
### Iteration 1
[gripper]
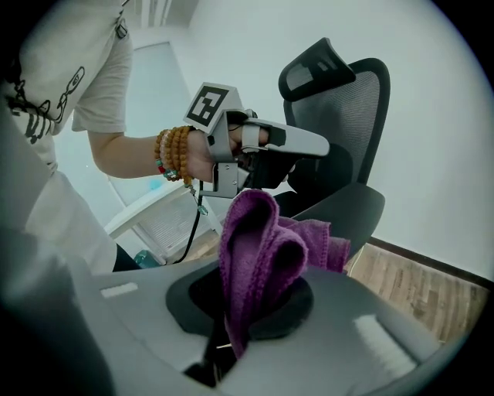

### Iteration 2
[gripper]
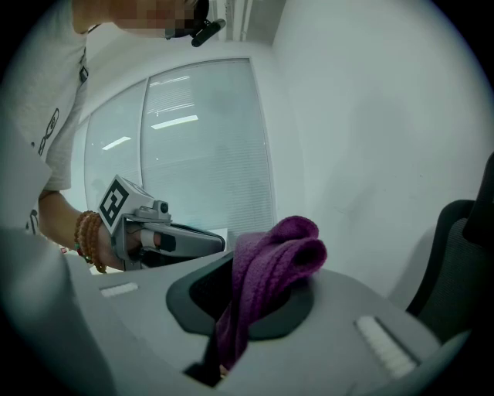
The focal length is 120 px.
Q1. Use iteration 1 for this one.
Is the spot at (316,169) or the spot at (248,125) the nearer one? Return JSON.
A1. {"result": "spot at (248,125)"}

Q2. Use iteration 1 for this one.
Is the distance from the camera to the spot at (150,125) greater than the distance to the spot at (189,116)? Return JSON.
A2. {"result": true}

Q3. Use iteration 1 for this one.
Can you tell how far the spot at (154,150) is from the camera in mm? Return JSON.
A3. {"result_mm": 127}

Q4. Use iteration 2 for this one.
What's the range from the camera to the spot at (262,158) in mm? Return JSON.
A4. {"result_mm": 950}

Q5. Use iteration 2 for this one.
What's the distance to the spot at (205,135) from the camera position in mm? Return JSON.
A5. {"result_mm": 906}

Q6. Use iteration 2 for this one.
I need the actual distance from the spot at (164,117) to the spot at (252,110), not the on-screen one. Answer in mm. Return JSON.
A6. {"result_mm": 830}

